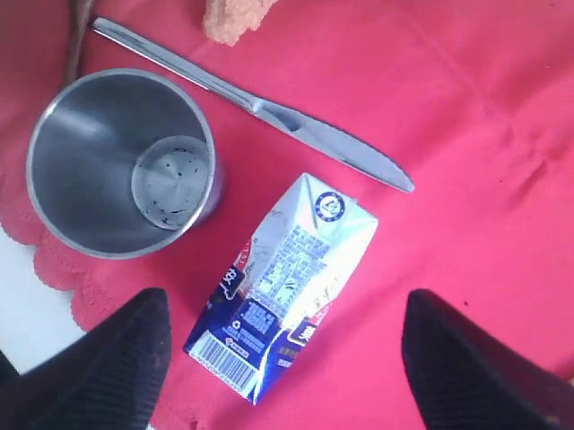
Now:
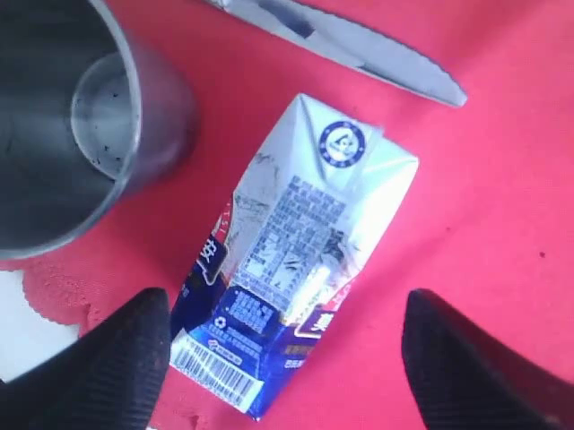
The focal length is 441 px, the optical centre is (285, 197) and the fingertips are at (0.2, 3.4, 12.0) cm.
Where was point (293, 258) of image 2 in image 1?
[291, 280]
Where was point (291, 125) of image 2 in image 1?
[297, 192]
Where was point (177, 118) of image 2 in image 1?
[220, 181]
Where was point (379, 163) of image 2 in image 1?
[353, 220]
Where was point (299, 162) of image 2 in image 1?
[301, 216]
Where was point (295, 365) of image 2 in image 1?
[285, 364]
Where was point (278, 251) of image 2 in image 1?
[282, 275]
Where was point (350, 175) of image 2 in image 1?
[334, 227]
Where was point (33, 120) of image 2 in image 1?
[111, 176]
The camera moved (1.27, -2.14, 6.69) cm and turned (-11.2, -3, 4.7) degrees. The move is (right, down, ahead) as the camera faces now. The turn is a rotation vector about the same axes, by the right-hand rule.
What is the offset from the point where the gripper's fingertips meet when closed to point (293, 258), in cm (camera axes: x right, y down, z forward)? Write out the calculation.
Match in image 1: (291, 280)
Lens distortion: small
Corrected for the turn = (291, 280) rotated by (11.2, 3, -4.7) degrees = (317, 191)
Parallax in y = 191 − 258 = -67 px
Pixels from centre = 191 − 197 = -6 px
Depth = (focal length × move down − pixels from centre × move ahead) ÷ parallax = (441 × (-2.14) − (-6) × 6.69) ÷ (-67) = (-943.74 − (-40.14)) ÷ (-67) = -903.6 ÷ (-67) = 13.5 cm
Right of the camera = (x − centre x) × depth ÷ focal length = (293 − 285) × 13.5 ÷ 441 = 0.2 cm
Down from the camera = (y − centre y) × depth ÷ focal length = (258 − 197) × 13.5 ÷ 441 = 1.9 cm
Offset = (right, down, depth) − fingertips = (0.2, 1.9, 13.5) − (0.2, 3.4, 12.0) = (0.0, -1.5, 1.5) cm
Would the fingertips close on that exact spot? no
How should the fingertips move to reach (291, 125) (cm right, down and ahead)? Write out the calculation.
Match in image 1: (297, 192)
Lens distortion: small
Corrected for the turn = (297, 192) rotated by (11.2, 3, -4.7) degrees = (317, 102)
Parallax in x = 317 − 291 = 26 px
Pixels from centre = 317 − 285 = 32 px
Depth = (focal length × move right − pixels from centre × move ahead) ÷ parallax = (441 × 1.27 − 32 × 6.69) ÷ 26 = (560.07 − 214.08) ÷ 26 = 345.99 ÷ 26 = 13.3 cm
Right of the camera = (x − centre x) × depth ÷ focal length = (291 − 285) × 13.3 ÷ 441 = 0.2 cm
Down from the camera = (y − centre y) × depth ÷ focal length = (125 − 197) × 13.3 ÷ 441 = -2.2 cm
Offset = (right, down, depth) − fingertips = (0.2, -2.2, 13.3) − (0.2, 3.4, 12.0) = (0.0, -5.6, 1.3) cm
Would the fingertips close on that exact spot? no
